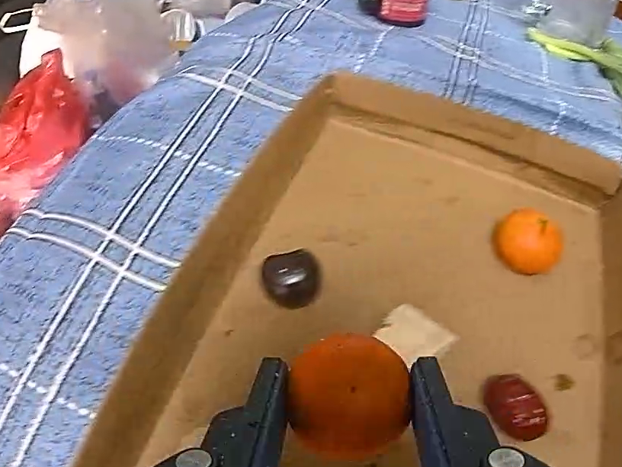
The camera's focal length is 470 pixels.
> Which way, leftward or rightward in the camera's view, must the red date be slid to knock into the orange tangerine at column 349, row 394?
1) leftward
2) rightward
1
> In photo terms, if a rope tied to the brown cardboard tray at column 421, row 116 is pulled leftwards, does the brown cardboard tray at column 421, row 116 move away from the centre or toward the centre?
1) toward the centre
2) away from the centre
1
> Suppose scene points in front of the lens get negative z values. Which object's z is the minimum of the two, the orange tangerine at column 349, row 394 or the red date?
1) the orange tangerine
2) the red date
2
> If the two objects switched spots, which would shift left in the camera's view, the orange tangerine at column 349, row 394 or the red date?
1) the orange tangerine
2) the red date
2
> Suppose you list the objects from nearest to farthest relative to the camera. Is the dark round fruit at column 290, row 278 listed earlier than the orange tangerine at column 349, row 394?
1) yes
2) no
2
